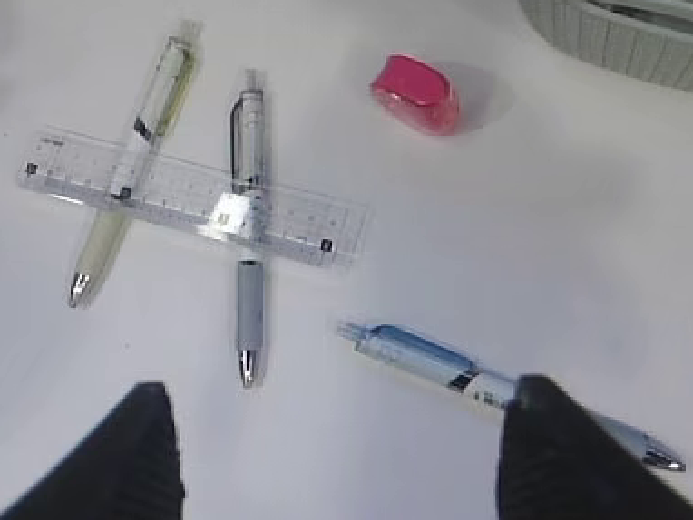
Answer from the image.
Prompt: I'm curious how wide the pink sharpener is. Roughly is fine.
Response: Roughly 4 cm.

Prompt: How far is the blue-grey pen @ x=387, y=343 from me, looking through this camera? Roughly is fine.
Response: Around 38 cm.

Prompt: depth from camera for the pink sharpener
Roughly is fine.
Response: Around 38 cm.

